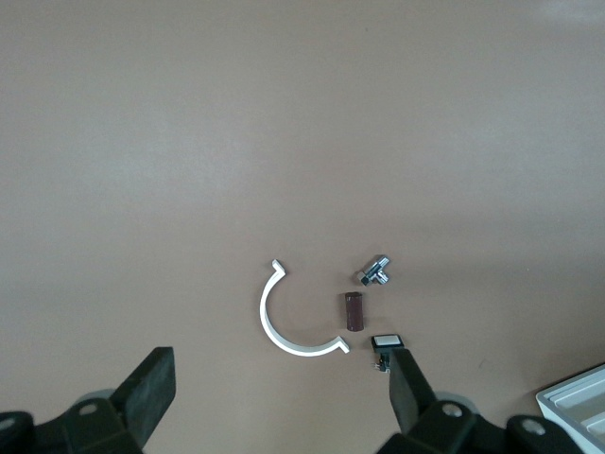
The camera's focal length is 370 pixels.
Seen from the camera, the point at (37, 259) lies at a depth of 24.7 in.
From where the picture was taken, the point at (22, 405) is about 25.9 in away.
Relative to the camera, the point at (362, 123) sits at a depth of 23.8 in.
The point at (123, 329) has a depth from the camera of 25.3 in.
Checking the point at (571, 264) against the point at (128, 391), the farther from the camera turns out to be the point at (571, 264).
The segment joining the point at (37, 259) and the point at (123, 329) has a length of 7.5 in.
